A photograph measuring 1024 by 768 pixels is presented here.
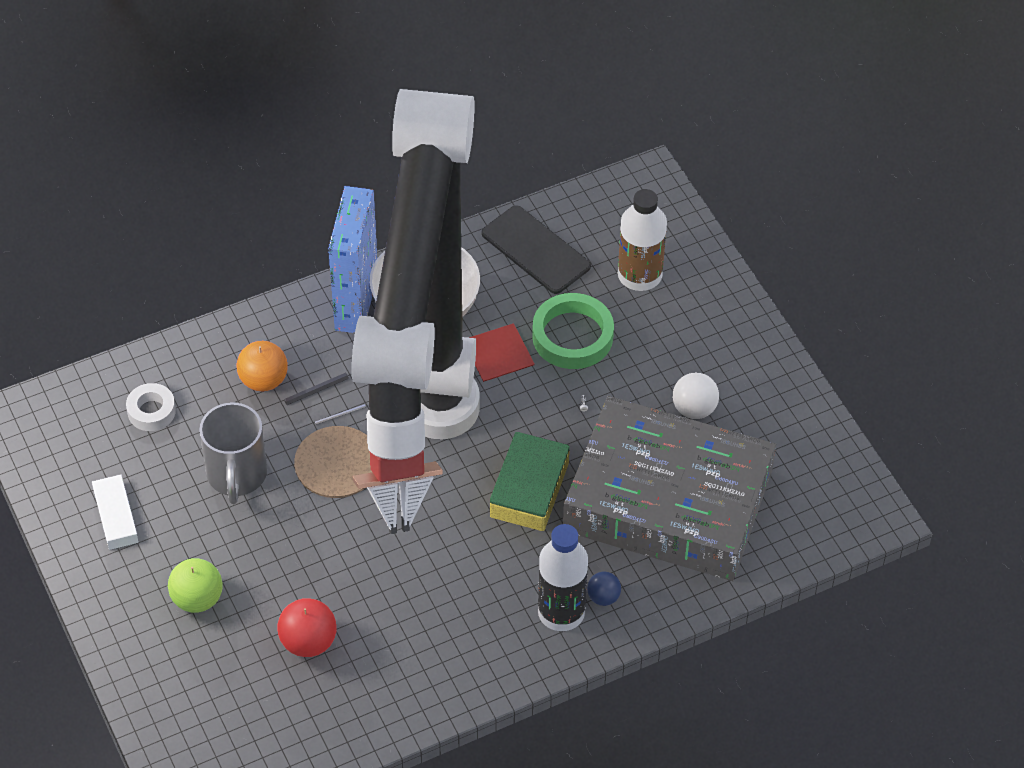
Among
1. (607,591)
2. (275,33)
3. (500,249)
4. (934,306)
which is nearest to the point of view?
(607,591)

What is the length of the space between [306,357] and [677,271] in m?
0.49

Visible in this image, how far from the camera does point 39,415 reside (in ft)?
10.53

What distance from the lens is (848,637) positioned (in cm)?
393.6

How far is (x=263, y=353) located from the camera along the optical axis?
3.19m

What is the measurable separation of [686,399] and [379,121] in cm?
150.9

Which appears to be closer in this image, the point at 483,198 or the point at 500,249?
the point at 500,249

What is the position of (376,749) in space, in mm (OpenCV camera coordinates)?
(-153, 412, 2942)

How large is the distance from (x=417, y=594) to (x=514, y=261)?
0.51 meters

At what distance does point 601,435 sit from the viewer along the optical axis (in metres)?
3.12

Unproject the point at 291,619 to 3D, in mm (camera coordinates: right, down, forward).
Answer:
(-251, 268, 2972)

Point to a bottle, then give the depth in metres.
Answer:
(642, 242), 3.250 metres

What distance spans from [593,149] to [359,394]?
1378mm

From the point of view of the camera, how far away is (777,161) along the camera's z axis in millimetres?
4489

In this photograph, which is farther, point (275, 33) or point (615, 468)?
point (275, 33)

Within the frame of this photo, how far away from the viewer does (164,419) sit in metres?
3.19

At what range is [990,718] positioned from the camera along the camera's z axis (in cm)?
385.7

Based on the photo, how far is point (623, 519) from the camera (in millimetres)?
3053
